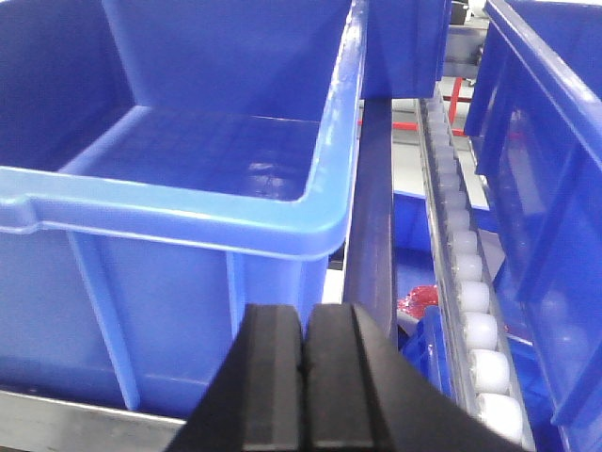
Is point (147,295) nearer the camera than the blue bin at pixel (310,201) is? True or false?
False
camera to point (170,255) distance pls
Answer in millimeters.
189 mm
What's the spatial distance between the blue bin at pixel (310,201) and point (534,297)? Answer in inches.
9.5 in
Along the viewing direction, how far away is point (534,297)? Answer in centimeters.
33.9 cm
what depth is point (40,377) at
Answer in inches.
10.2 in
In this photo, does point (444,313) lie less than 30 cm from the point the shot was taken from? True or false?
False
